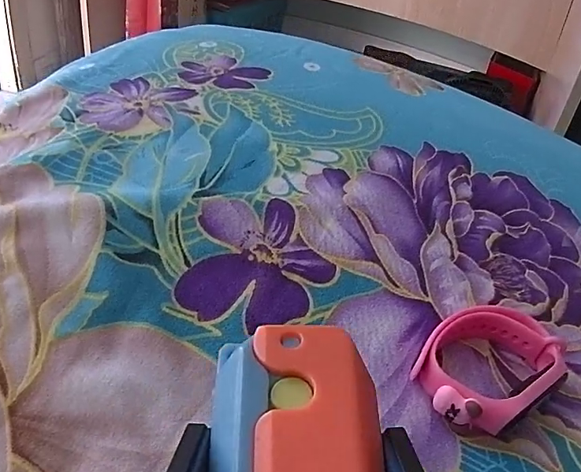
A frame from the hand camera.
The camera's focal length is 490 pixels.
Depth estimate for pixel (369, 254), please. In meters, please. Approximately 0.213 m
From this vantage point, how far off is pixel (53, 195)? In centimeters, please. Approximately 20.6 cm
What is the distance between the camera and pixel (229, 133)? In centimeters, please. Approximately 27.8 cm
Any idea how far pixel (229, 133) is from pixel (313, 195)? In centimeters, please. Approximately 7.2 cm
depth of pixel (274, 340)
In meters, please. Approximately 0.122 m
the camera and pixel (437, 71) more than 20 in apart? Yep
